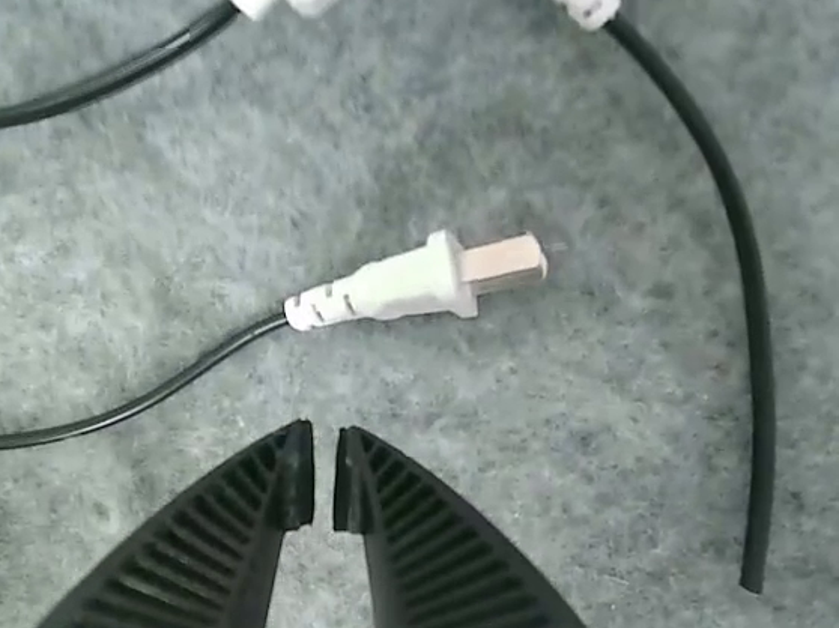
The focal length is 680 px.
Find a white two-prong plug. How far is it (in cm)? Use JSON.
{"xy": [396, 290], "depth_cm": 13.2}
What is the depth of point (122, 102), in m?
0.147
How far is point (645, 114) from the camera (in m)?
0.140
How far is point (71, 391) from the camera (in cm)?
15.9
